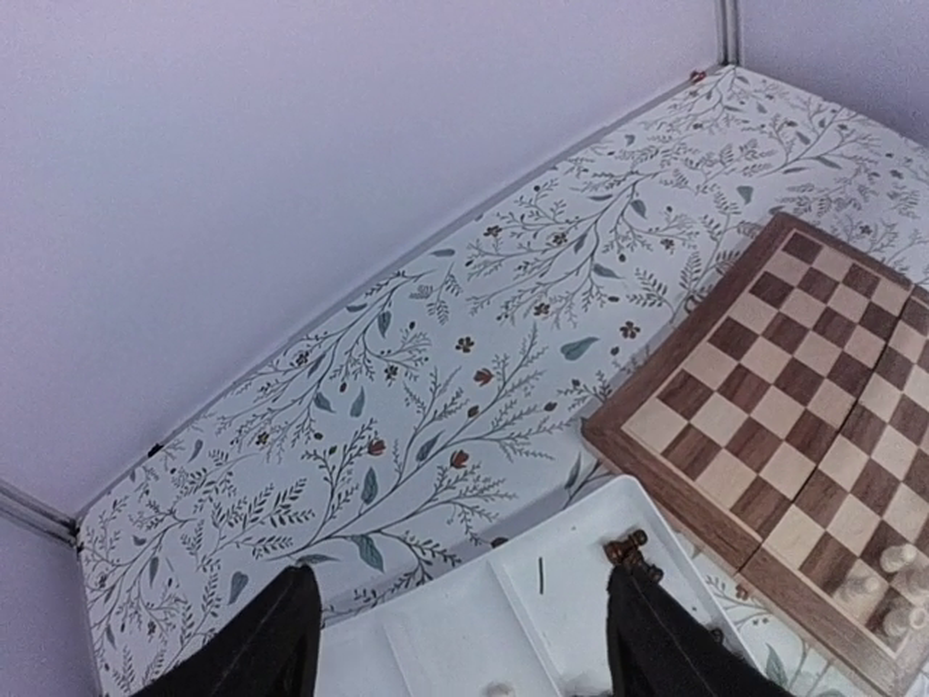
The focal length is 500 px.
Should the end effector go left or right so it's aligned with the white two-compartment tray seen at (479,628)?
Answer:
Right.
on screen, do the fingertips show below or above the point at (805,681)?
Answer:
Above.
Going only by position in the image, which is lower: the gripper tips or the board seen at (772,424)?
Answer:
The gripper tips.
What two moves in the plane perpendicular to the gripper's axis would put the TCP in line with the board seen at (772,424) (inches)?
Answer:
Right: 8.1 inches; down: 3.3 inches.
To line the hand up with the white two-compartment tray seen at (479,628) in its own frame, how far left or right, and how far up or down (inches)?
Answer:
Right: 0.5 inches; down: 8.1 inches.
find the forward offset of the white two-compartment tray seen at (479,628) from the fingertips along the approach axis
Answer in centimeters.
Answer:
11.7 centimeters.
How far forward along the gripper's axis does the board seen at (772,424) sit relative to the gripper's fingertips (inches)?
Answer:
6.6 inches.
